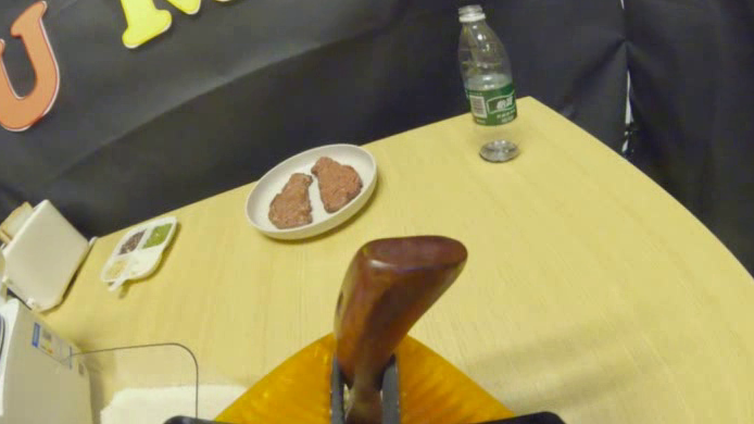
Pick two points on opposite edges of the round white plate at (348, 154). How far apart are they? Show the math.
True size ≈ 20.7 cm
Edge pixels: (250, 221), (375, 164)
Size in the image = sqrt((375 - 250)^2 + (221 - 164)^2) = 137 px
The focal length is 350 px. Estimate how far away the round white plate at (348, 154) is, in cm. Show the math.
Distance = focal length * true size / size in the image = 350 * 20.7 / 137 = 52.9 cm
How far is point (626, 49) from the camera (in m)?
0.635
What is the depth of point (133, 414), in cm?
23.8
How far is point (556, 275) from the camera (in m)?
0.274
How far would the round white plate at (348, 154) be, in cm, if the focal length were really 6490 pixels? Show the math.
Distance = focal length * true size / size in the image = 6490 * 20.7 / 137 = 980.6 cm
